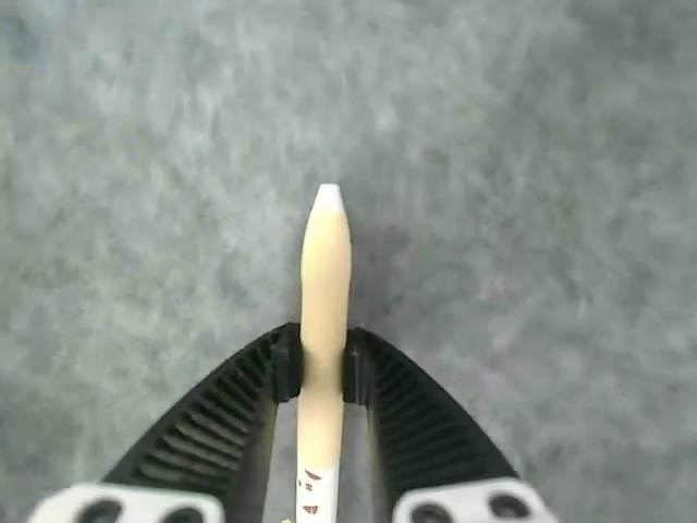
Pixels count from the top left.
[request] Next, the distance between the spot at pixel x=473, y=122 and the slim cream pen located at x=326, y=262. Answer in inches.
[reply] It comes to 1.9 in.
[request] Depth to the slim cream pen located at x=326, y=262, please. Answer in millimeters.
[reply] 113 mm, roughly.
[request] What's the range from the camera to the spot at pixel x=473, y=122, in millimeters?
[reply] Its depth is about 114 mm.
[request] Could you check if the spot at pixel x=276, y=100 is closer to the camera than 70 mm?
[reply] nope
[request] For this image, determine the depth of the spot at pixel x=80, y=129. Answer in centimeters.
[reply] It's roughly 11.5 cm from the lens.
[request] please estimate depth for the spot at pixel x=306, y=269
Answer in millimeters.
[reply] I'd estimate 116 mm.
